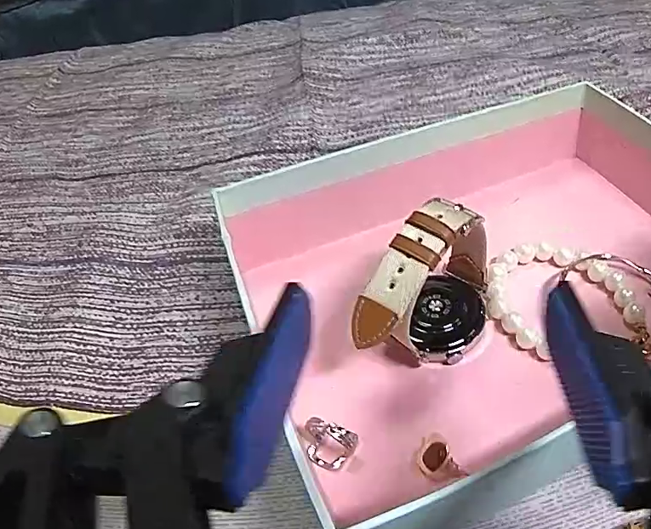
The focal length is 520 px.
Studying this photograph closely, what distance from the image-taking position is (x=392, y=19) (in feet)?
1.425

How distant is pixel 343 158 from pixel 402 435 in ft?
0.382

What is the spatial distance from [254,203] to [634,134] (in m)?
0.183

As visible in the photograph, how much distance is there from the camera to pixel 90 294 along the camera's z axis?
0.238 meters

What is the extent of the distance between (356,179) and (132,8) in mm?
851

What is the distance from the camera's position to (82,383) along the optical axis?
0.667 feet

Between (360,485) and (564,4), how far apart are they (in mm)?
474

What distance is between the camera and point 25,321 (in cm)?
22.7

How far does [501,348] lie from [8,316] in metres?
0.229

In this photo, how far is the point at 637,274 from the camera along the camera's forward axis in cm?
20.5

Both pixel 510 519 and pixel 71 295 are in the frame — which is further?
pixel 71 295

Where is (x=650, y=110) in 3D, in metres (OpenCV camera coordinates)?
(0.212, -0.095, 0.284)

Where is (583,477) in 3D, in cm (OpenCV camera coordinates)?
(8.2, 7.7, 15.2)

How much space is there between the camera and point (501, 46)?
371mm

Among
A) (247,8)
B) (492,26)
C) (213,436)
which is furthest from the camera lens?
(247,8)

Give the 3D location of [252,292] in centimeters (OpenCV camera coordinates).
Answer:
(-3.3, 1.3, 23.7)

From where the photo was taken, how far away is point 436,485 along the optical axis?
0.165m

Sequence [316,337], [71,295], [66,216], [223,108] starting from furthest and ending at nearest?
[223,108] → [66,216] → [71,295] → [316,337]

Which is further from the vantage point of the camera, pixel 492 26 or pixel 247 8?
pixel 247 8

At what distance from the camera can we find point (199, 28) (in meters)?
0.863

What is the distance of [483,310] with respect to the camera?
0.204m

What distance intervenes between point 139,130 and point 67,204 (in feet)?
0.276

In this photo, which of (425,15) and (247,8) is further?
(247,8)
